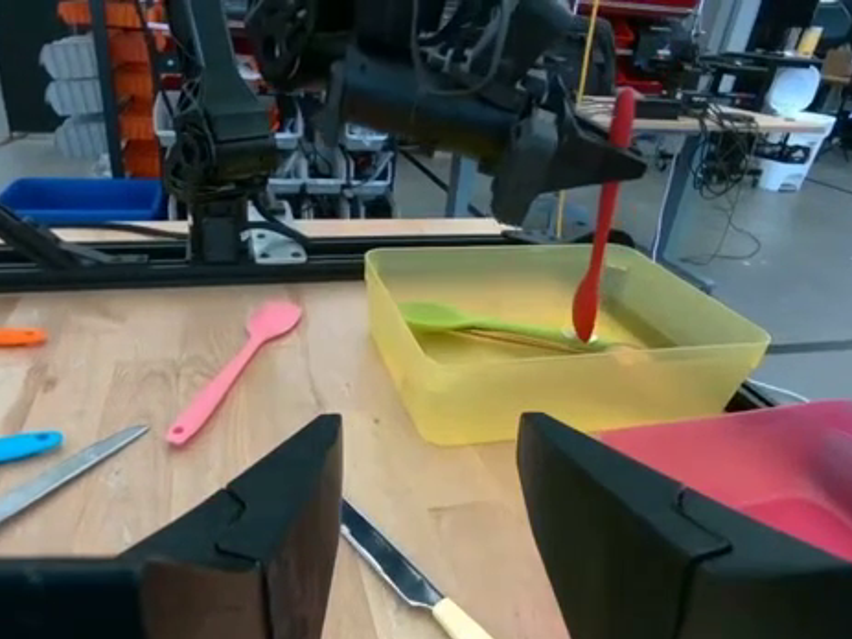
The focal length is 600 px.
> If someone said the camera shows the red utensil at pixel (622, 118) on the gripper's left, would you agree or disagree?
A. agree
B. disagree
B. disagree
> For someone standing across from the camera and looking straight back at it, is the pink spatula at pixel (276, 319) to the left or right of the green utensil at pixel (431, 315)?
A. left
B. right
B. right
> Would nudging the cream-handled knife at pixel (59, 476) rightward in the camera's view give it more room from the green utensil at pixel (431, 315)?
A. no
B. yes
A. no
> Rotate this picture by 180°. Which side is the pink spatula at pixel (276, 319) on relative to the cream-handled knife at pixel (59, 476), right or left?
A. right
B. left
B. left
> To get the red utensil at pixel (622, 118) closer to the gripper, should someone slide it right or left in the camera image?
A. left
B. right
A. left
> If the green utensil at pixel (431, 315) were perfectly sharp in this shot, would any blur on the cream-handled knife at pixel (59, 476) come from it being behind the focus or in front of the focus?
A. behind the focus
B. in front of the focus
B. in front of the focus
